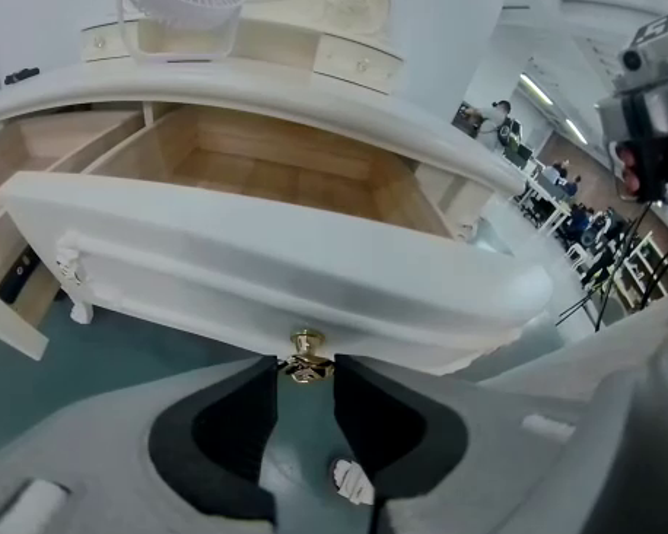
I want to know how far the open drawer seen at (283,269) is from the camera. approx. 3.8 inches
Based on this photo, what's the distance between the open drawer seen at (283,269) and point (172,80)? approx. 8.3 inches
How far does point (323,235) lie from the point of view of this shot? approx. 3.9 inches
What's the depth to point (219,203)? approx. 3.6 inches
